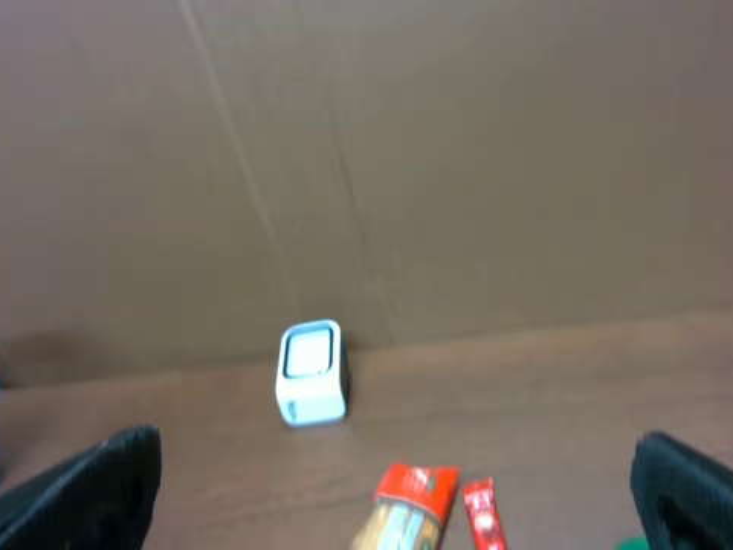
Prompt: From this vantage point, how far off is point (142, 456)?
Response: 9.2 centimetres, roughly.

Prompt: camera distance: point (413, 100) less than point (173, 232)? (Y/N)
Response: Y

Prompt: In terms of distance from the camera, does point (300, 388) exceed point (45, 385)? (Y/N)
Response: N

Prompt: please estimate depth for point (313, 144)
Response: 66.5 centimetres.

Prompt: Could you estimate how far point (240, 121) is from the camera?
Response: Maybe 66.9 centimetres.

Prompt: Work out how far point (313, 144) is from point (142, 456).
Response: It comes to 61.0 centimetres.

